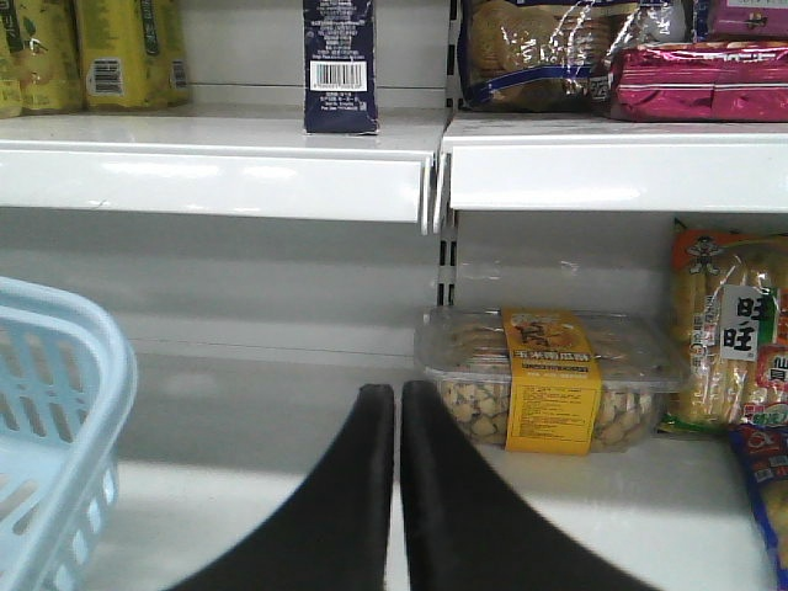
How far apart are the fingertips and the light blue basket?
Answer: Something like 31.0 cm.
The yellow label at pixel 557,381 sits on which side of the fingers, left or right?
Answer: I'd say right.
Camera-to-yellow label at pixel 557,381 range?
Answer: 51.2 cm, roughly.
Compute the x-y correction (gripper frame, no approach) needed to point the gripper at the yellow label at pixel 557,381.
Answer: It's 13.9 cm right and 19.7 cm down in the gripper's frame.
